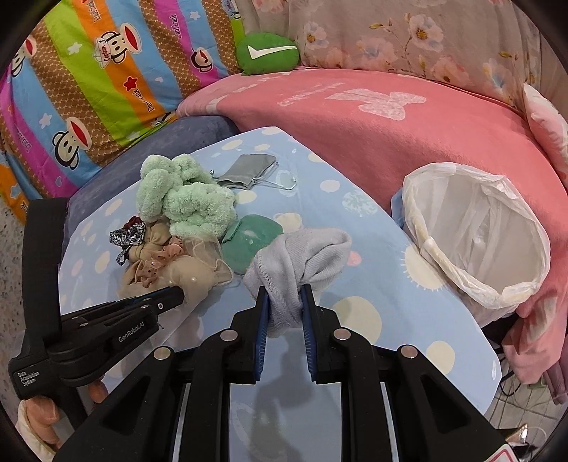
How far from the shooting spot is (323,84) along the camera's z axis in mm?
609

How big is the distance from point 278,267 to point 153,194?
0.183m

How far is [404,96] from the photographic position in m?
0.458

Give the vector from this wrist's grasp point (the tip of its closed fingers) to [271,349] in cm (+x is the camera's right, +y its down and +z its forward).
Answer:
(-1.4, 6.4, 5.2)

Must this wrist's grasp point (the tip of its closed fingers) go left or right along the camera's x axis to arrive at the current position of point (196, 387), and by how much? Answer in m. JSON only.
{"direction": "left", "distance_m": 0.028}

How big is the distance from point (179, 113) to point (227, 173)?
85.1 centimetres

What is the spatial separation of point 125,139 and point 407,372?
3.775 ft

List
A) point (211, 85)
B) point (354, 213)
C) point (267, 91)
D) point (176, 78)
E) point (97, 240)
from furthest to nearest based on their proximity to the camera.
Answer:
1. point (211, 85)
2. point (176, 78)
3. point (267, 91)
4. point (97, 240)
5. point (354, 213)

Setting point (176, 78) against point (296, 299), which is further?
point (176, 78)

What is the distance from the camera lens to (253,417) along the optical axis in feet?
0.465

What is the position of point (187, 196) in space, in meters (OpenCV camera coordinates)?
(-0.107, -0.046, 0.223)

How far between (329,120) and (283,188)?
23.0 centimetres

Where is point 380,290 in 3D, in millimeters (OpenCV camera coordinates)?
(93, 50, 199)

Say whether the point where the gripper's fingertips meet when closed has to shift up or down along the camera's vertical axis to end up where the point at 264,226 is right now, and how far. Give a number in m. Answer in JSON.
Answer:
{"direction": "up", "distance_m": 0.050}

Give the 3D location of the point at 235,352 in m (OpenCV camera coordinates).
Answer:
(-0.019, 0.042, 0.073)

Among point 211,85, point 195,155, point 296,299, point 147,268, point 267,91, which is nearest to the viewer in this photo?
point 296,299

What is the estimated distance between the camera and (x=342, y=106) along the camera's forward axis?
0.417 metres

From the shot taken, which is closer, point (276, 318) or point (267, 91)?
point (276, 318)

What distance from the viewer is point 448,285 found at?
7.17 inches

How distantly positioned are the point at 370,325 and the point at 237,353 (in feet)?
0.485

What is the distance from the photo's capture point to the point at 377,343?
16.7 cm

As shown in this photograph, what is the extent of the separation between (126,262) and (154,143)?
0.678 metres

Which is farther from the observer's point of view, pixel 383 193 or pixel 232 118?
pixel 232 118

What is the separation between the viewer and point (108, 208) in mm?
430

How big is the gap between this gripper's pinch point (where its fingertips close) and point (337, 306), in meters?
0.088

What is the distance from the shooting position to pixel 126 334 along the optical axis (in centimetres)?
9.1

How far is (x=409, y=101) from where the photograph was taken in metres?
0.434
